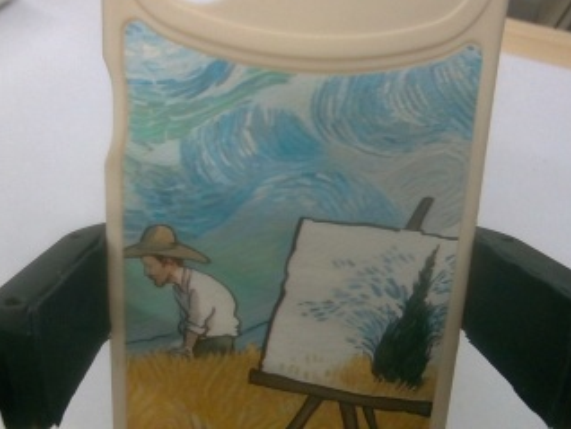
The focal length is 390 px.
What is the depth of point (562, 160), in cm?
23.8
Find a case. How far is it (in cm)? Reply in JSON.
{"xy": [291, 214], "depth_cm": 7.1}
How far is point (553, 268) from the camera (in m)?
0.071
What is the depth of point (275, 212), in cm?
7.1
